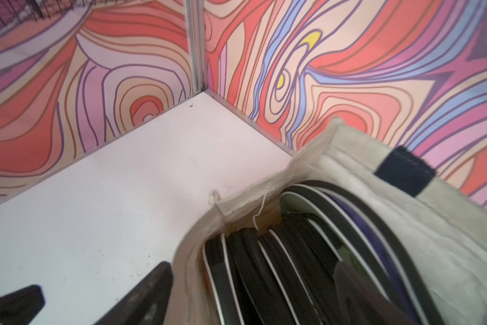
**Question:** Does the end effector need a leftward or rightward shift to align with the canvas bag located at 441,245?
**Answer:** right

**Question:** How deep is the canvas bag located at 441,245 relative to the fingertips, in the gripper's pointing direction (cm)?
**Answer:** 5.7 centimetres

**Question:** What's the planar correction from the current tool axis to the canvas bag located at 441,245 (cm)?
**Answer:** right 16.7 centimetres, down 4.4 centimetres

